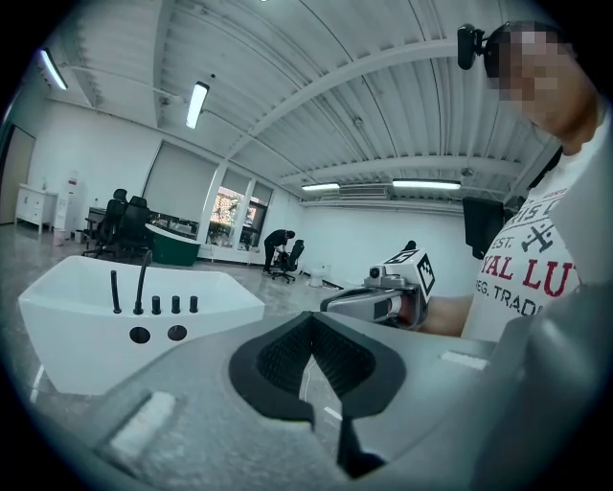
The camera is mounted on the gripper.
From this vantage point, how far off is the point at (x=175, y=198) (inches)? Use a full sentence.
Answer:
Along the camera's viewing axis, the point at (x=175, y=198) is 106.1 in out.
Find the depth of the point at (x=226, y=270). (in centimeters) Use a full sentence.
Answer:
The point at (x=226, y=270) lies at roughly 318.2 cm from the camera.
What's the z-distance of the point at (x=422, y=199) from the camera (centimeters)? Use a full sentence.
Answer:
The distance from the camera to the point at (x=422, y=199) is 303.8 cm.
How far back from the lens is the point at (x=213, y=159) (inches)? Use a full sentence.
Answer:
In this image, the depth of the point at (x=213, y=159) is roughly 120.5 in.
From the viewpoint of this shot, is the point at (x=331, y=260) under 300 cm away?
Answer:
No
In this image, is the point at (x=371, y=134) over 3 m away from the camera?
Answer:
No
